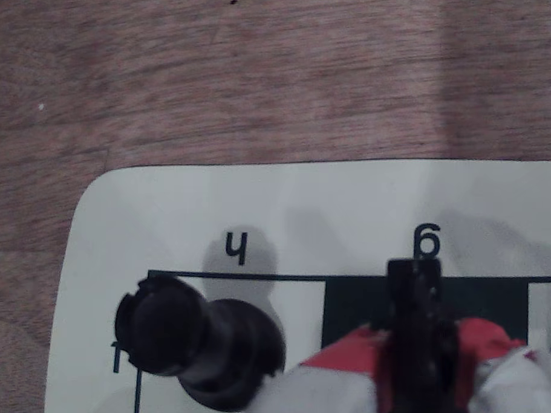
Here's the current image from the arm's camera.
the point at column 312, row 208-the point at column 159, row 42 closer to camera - The point at column 312, row 208.
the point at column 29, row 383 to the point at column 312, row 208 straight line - 7.6 cm.
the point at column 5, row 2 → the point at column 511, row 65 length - 14.9 cm.
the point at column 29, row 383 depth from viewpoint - 15.6 cm.
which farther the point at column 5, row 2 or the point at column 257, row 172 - The point at column 5, row 2.
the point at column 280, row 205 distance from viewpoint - 15.0 cm.
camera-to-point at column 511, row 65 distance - 14.7 cm.
